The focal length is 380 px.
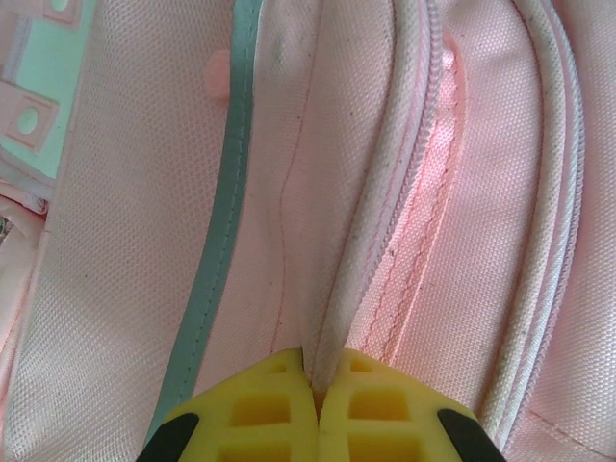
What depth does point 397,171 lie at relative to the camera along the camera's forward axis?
2.83 inches

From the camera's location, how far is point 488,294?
10.1 centimetres

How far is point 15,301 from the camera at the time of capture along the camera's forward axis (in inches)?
4.73

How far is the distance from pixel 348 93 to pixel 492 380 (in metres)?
0.084

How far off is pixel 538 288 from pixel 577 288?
12mm

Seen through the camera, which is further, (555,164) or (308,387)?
(555,164)

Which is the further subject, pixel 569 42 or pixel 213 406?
pixel 569 42

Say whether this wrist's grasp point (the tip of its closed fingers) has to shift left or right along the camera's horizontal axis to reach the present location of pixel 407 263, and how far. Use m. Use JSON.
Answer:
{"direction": "right", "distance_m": 0.024}

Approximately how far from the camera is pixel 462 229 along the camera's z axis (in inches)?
4.06

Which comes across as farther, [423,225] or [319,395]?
[423,225]

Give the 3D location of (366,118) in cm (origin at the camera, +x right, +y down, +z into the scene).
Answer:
(1.0, -2.1, 7.1)

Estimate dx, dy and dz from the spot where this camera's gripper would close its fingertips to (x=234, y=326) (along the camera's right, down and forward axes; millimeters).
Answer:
(-24, -7, 14)

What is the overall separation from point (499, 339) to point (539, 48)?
8.3 centimetres

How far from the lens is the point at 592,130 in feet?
0.343

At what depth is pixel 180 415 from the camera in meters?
0.063

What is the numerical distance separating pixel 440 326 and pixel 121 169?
106 millimetres

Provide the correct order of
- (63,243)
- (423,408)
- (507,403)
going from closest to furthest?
(423,408) → (507,403) → (63,243)

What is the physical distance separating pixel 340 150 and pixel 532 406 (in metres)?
0.092

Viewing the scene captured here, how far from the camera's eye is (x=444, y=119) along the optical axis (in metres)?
0.101

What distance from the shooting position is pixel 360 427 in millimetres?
59

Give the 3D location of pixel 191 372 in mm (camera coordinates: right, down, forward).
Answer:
(-36, 42, 111)

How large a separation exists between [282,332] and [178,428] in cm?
4.3

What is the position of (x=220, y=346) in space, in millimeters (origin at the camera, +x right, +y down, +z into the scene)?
(-26, 33, 109)

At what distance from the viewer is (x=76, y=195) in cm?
12.1

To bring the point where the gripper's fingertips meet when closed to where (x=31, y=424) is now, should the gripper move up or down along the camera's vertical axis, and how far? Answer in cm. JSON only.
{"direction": "down", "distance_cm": 2.8}

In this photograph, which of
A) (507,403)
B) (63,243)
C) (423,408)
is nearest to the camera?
(423,408)

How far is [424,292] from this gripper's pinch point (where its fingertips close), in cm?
3.7
